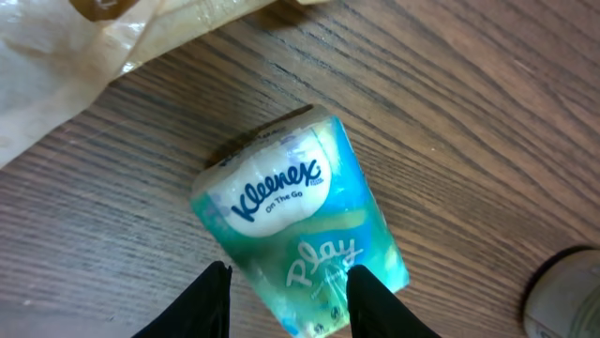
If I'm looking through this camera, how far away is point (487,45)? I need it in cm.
12 cm
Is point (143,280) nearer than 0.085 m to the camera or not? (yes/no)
no
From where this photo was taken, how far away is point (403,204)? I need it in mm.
135 mm
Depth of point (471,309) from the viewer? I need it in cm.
16 cm
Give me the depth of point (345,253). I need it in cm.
10 cm
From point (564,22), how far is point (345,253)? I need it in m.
0.13 m
